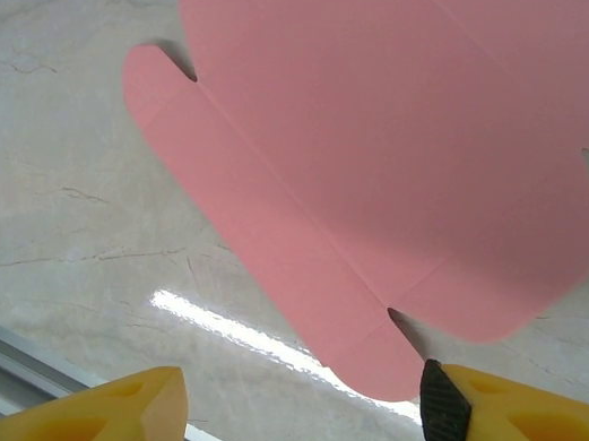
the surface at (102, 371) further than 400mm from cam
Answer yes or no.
No

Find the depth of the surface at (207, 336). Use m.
0.224m

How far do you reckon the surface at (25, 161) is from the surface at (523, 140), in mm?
262mm

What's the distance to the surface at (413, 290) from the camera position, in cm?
19.5cm

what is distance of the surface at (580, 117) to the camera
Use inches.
6.9in

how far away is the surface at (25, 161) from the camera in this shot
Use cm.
25.7cm

